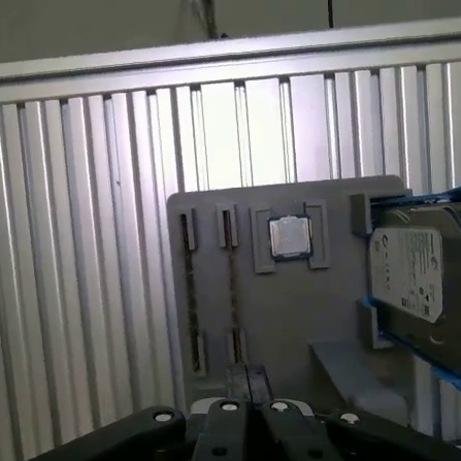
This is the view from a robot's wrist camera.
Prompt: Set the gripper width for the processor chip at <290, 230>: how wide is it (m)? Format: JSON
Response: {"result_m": 0.034}

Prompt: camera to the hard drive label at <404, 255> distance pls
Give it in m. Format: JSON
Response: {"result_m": 0.279}

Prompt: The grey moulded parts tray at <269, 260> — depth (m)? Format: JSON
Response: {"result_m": 0.350}

